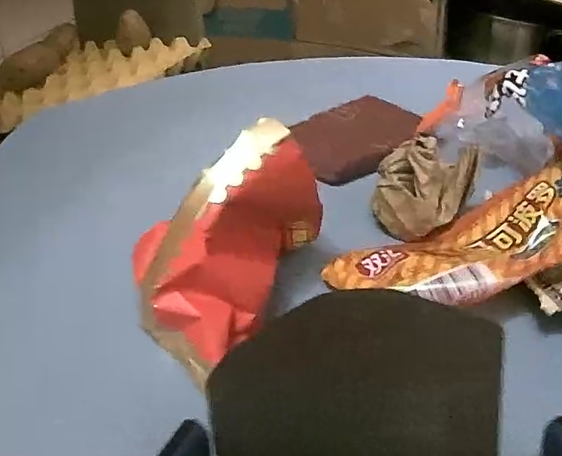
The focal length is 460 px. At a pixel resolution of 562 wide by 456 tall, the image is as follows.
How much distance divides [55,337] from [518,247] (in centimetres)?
19.7

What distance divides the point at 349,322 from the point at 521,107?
179mm

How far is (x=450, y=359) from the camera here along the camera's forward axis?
0.093 m

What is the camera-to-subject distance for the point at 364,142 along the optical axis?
0.852ft

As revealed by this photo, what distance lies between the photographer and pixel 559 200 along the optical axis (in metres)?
0.171

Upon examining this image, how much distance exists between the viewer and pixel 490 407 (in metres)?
0.086

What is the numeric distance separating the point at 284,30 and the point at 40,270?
56.2cm

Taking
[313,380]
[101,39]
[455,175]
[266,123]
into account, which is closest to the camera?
[313,380]

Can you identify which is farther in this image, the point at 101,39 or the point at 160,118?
the point at 101,39

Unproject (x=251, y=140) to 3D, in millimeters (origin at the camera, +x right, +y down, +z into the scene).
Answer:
(-10, -28, 149)

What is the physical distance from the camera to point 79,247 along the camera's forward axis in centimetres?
22.8

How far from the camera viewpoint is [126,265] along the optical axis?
213mm

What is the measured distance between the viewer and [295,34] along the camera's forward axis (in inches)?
26.10

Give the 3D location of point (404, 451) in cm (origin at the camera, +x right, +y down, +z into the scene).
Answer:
(2.4, 4.4, 8.2)

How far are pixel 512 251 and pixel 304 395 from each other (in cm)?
11.5

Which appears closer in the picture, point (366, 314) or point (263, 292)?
point (366, 314)

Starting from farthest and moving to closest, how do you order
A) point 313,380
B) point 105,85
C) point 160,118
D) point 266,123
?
point 105,85 → point 160,118 → point 266,123 → point 313,380

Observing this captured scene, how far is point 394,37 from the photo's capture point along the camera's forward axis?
60.2cm

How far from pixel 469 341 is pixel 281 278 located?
0.108m

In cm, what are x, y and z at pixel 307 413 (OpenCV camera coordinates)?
(0.5, 3.9, 9.2)

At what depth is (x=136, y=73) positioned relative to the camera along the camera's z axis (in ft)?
1.950

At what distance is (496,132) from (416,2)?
42.1cm

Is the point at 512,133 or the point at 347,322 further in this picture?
the point at 512,133
